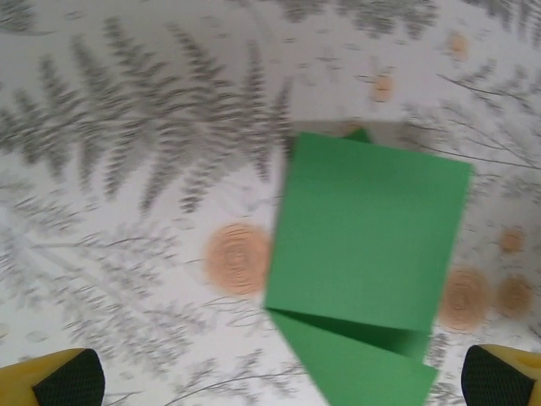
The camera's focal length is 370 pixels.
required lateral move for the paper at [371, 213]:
Right.
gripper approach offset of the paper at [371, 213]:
12cm.
